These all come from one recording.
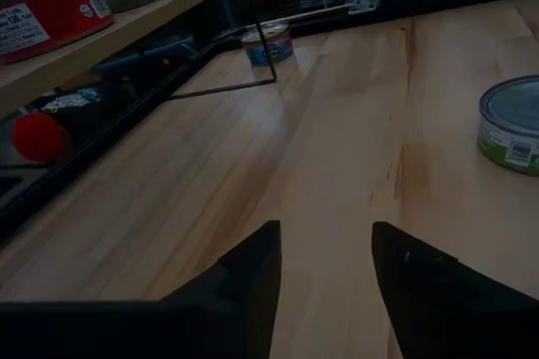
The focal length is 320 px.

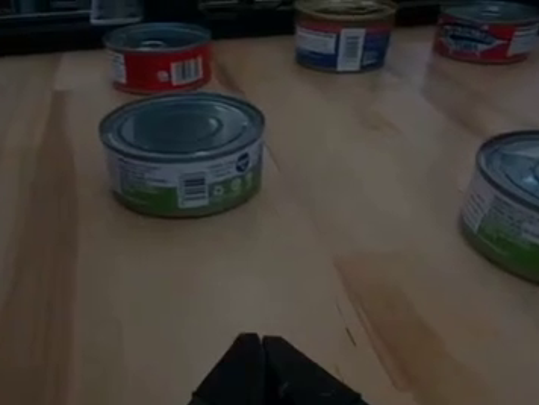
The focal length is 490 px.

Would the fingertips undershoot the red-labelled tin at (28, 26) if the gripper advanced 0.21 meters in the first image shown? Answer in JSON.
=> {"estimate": false}
